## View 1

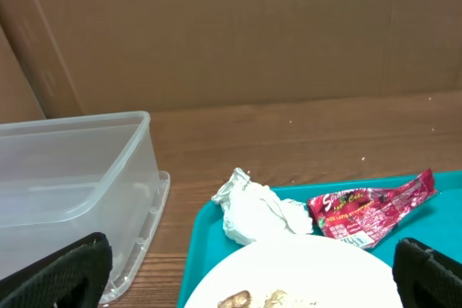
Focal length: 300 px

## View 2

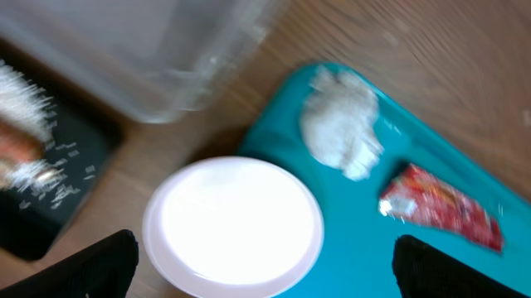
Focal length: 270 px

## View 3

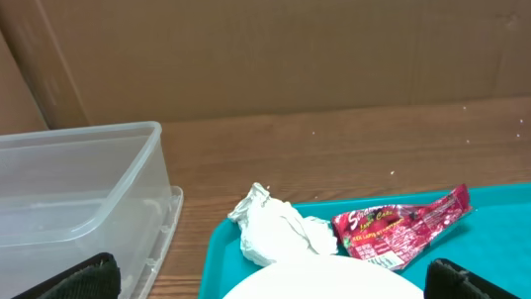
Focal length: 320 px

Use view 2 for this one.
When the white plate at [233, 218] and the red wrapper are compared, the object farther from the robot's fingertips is the red wrapper.
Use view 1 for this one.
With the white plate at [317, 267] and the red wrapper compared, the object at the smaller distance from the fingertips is the white plate.
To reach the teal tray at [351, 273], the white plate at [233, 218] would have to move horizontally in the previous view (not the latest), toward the right.
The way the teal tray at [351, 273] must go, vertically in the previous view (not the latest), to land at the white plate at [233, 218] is up.
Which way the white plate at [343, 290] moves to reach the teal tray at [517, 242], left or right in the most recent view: right.
